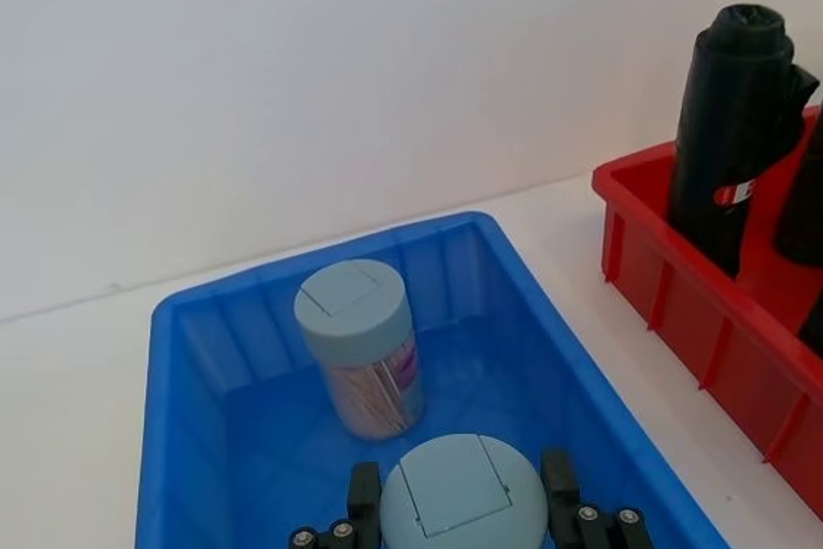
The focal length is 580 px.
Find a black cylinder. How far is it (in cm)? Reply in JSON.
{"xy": [747, 95], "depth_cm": 23.0}
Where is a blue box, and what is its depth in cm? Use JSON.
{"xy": [249, 455], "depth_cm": 28.5}
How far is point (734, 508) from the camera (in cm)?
24.9
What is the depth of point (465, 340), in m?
0.326
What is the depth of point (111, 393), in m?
0.331
